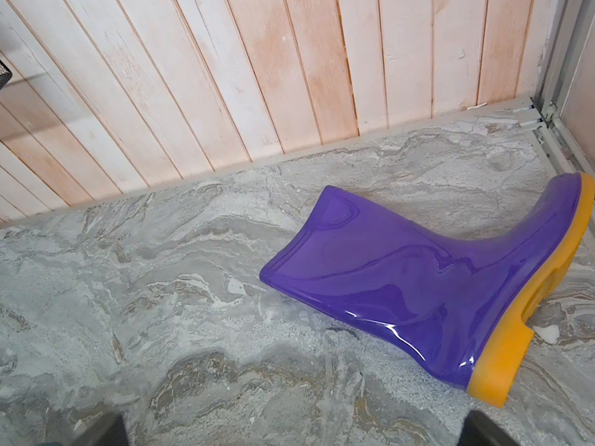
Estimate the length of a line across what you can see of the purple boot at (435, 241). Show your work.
True span ≈ 27.0 cm
Edges: (324, 189), (548, 294)
Span in pixels = √((548 − 324)² + (294 − 189)²) = 247 px
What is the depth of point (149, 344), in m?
0.483
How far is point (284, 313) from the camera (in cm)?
44.8
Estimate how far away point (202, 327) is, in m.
0.474
